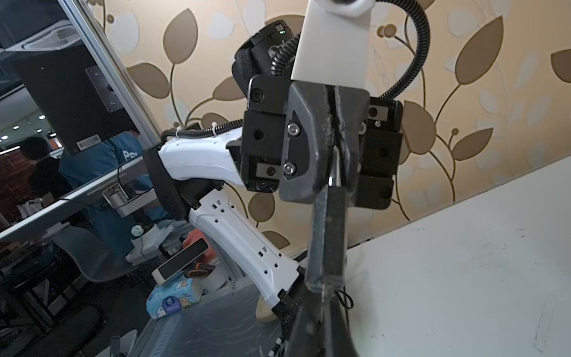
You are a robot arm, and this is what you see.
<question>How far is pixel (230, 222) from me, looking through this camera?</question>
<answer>about 0.503 meters</answer>
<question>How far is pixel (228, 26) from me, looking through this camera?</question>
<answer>about 0.663 meters</answer>
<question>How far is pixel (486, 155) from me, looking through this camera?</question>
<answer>about 0.706 meters</answer>
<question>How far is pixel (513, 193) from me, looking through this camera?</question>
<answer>about 0.615 meters</answer>
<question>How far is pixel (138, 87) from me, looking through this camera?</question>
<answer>about 0.741 meters</answer>
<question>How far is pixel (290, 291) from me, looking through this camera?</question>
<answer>about 0.493 meters</answer>
